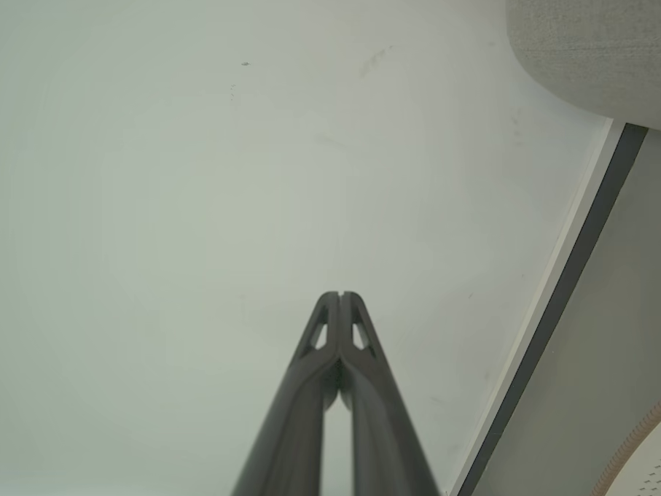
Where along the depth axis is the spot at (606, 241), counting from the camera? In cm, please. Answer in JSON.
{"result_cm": 58.5}
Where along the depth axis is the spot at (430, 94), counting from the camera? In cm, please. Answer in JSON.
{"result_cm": 49.7}
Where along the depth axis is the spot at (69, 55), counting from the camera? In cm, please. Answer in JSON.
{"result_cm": 47.1}
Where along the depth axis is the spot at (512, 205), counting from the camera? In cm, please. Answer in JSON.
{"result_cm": 56.3}
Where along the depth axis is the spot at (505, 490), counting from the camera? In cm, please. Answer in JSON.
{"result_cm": 78.0}
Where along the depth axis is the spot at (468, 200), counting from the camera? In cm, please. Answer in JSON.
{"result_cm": 55.9}
